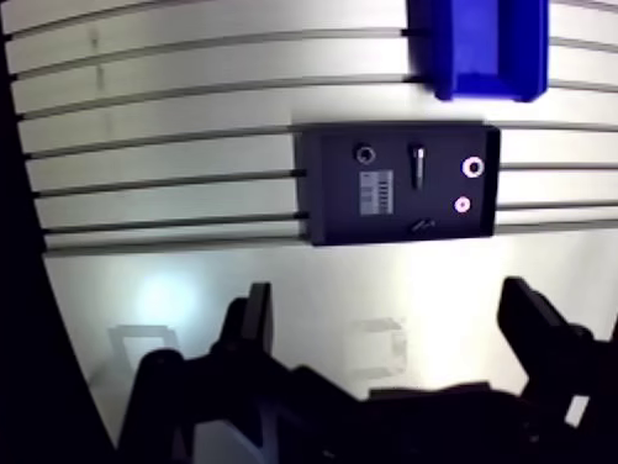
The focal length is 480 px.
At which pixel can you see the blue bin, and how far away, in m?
(489, 82), 0.460 m

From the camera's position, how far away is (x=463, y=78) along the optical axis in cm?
46.5

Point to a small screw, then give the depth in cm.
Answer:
(424, 226), 53.1 cm

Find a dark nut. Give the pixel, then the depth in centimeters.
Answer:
(366, 154), 49.8 centimeters

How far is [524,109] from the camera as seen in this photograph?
1.597ft

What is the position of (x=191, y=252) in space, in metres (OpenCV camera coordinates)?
(-0.136, 0.024, 0.539)

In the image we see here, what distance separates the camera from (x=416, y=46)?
46.2cm

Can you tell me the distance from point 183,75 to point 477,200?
35.6 cm

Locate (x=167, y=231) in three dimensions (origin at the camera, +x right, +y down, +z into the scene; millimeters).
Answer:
(-167, -1, 543)

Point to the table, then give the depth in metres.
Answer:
(154,148), 0.502 metres

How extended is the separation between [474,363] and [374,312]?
0.174 metres

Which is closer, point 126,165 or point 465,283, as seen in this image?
point 126,165

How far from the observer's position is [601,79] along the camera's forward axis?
46.7 cm

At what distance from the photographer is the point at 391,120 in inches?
19.45

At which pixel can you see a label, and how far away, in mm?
(374, 195), 520 mm

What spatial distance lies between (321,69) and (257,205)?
0.167m

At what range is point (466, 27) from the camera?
0.451m

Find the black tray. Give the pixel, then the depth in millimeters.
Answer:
(327, 222), 531 millimeters

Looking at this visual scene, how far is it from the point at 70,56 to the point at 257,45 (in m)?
0.213

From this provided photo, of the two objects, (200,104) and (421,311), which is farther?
(421,311)

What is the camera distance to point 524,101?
1.464 feet

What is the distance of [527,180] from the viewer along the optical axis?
521mm

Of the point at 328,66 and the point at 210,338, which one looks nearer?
the point at 328,66
